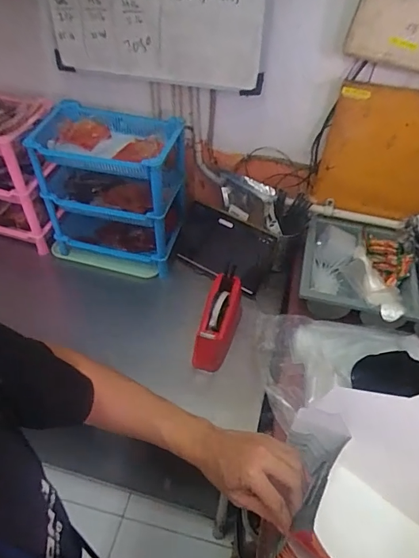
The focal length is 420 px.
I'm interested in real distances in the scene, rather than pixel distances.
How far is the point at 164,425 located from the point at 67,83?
3.240 ft

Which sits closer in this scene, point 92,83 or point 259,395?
point 259,395

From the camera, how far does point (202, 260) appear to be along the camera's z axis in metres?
1.152

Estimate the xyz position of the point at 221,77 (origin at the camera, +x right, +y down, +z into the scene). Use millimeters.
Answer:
(25, -432, 900)

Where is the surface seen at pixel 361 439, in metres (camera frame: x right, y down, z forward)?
(0.176, 0.185, 0.485)

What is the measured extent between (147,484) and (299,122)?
3.695 feet

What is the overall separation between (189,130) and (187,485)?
3.383ft

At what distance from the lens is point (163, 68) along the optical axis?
3.145 feet

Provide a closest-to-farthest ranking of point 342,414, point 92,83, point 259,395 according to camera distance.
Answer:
point 342,414 < point 259,395 < point 92,83

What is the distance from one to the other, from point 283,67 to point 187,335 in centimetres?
63.7

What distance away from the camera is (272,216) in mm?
1037

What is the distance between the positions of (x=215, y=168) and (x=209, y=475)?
801mm

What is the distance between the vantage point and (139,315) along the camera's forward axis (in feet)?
3.561

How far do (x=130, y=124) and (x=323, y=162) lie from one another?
48.2 cm

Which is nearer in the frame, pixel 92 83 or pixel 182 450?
pixel 182 450

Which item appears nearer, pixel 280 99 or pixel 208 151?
pixel 280 99

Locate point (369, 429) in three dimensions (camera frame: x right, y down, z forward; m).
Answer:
(0.179, 0.168, 0.470)

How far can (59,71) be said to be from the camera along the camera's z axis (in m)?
1.106

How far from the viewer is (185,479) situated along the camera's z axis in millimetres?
1272

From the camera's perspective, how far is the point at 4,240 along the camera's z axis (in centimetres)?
124.2

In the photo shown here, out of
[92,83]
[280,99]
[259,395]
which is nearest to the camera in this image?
[259,395]

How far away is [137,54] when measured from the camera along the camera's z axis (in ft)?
3.161

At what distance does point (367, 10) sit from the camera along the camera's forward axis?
0.769m
